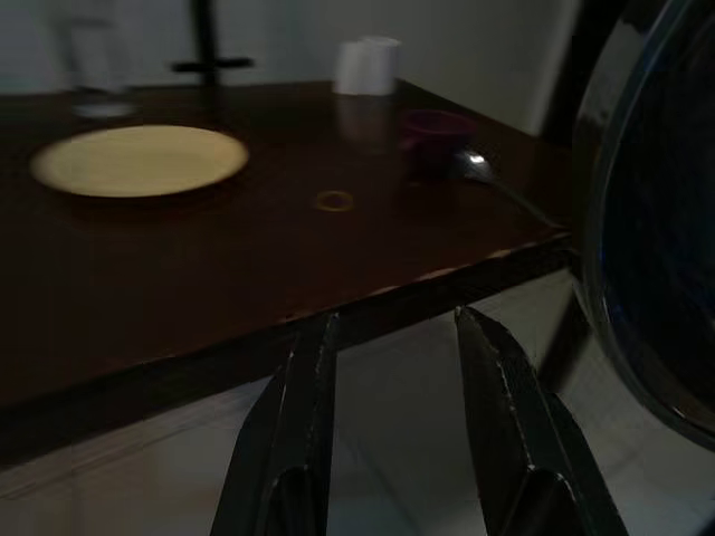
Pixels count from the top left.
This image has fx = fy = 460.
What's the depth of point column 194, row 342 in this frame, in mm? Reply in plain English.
In camera coordinates, point column 194, row 342 has a depth of 271 mm.
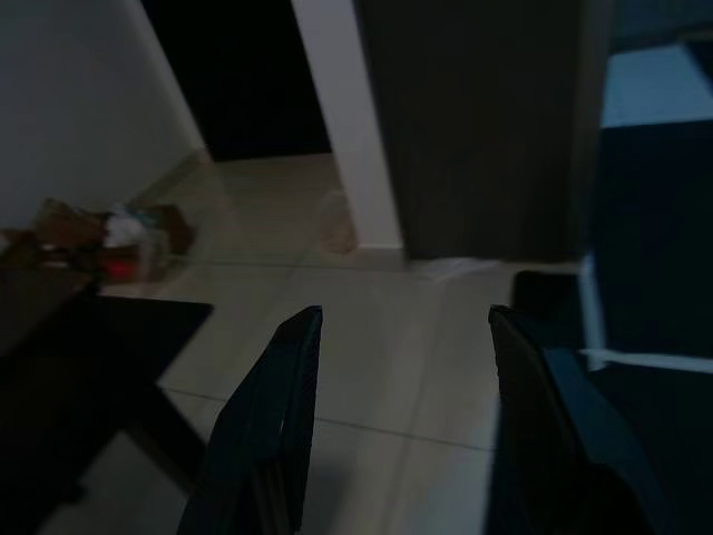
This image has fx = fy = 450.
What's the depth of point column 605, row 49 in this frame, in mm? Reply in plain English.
In camera coordinates, point column 605, row 49 has a depth of 885 mm.
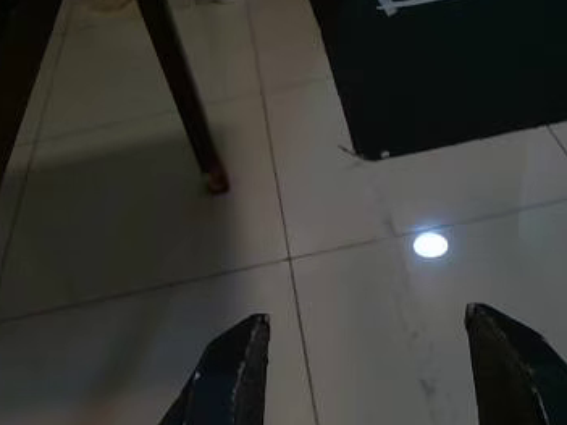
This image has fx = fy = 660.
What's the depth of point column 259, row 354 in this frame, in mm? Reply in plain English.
In camera coordinates, point column 259, row 354 has a depth of 106 mm.
